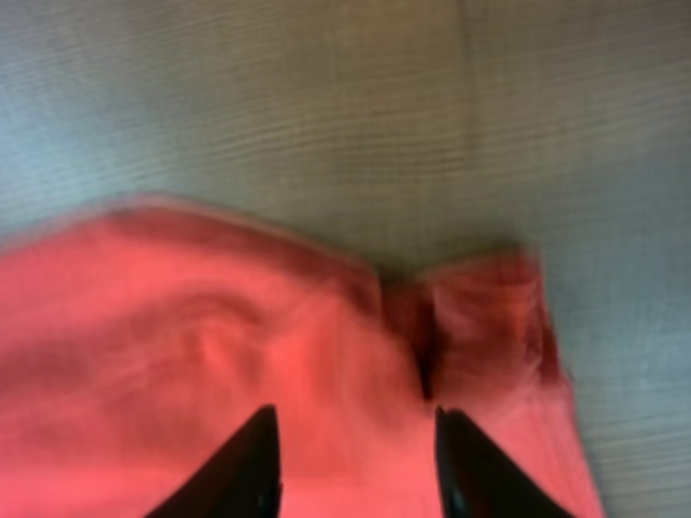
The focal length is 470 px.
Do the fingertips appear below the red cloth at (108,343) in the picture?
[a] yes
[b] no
a
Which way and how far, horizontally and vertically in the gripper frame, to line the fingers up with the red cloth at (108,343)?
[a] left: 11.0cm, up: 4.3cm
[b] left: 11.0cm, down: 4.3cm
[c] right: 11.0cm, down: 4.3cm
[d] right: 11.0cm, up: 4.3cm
b
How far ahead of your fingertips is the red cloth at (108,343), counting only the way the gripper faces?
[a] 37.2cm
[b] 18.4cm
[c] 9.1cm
c
